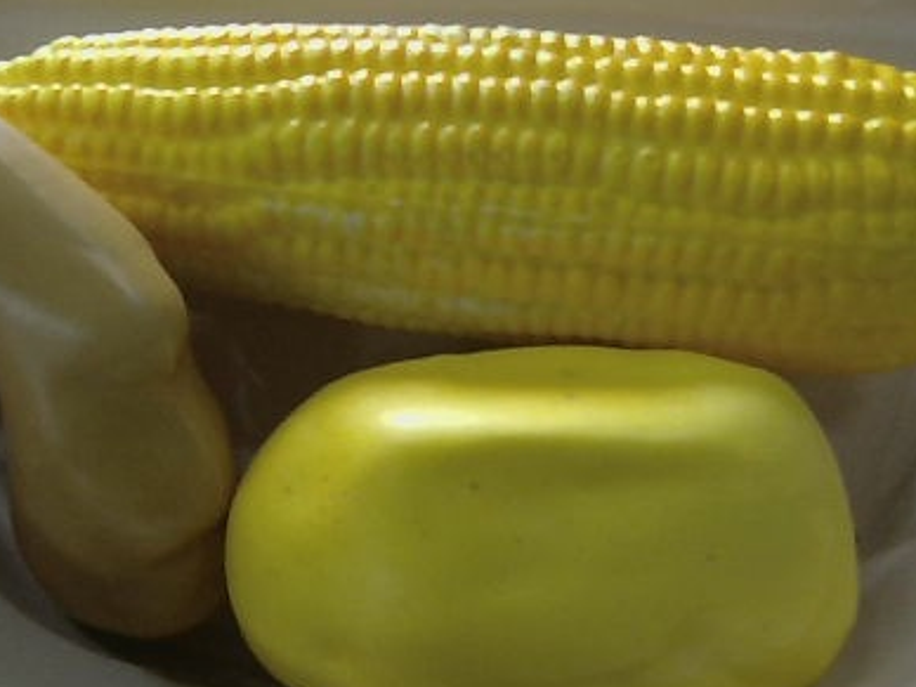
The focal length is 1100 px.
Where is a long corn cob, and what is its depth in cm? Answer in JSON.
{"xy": [789, 211], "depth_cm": 15.5}
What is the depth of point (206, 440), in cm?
15.9
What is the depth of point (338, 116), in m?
0.161
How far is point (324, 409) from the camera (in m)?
0.156
